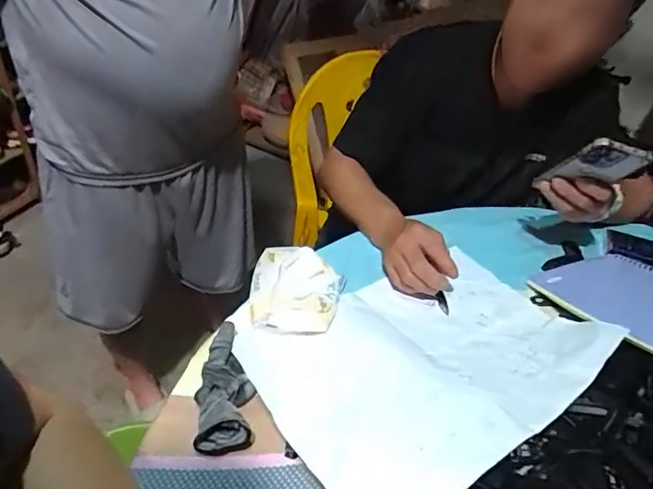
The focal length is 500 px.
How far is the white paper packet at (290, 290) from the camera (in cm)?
67.0
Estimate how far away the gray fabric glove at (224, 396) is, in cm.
55.7
